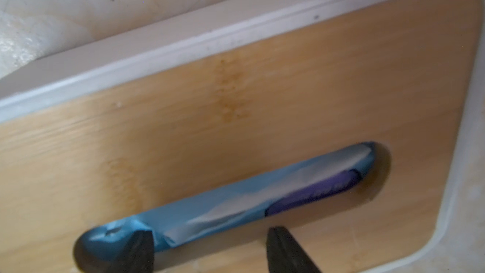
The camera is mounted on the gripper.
Prompt: To aim at the tissue box at pixel (195, 106), must I shift up or down in what my camera sees?
Response: up

